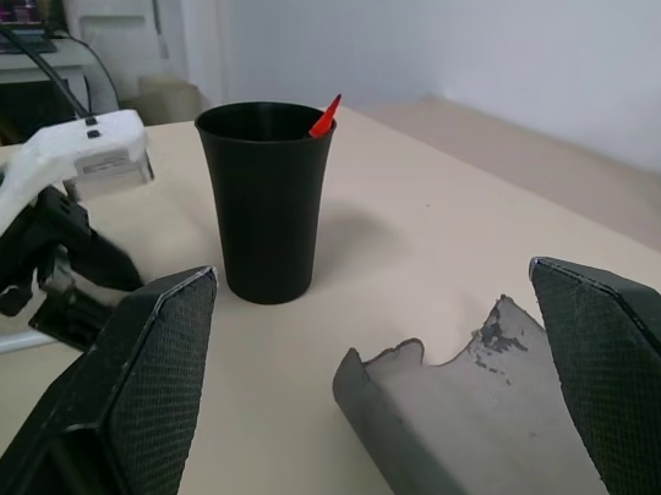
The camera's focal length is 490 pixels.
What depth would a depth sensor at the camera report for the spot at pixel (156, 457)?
It's 6.8 centimetres away.
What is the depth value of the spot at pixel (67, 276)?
The spot at pixel (67, 276) sits about 23.1 centimetres away.
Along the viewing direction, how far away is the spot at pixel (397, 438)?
20.2 centimetres from the camera.
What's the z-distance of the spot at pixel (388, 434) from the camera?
The depth is 20.7 centimetres.
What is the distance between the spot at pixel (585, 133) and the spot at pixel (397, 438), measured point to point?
Looks like 56.2 centimetres.
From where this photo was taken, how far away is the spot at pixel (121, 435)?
I'd say 5.9 centimetres.
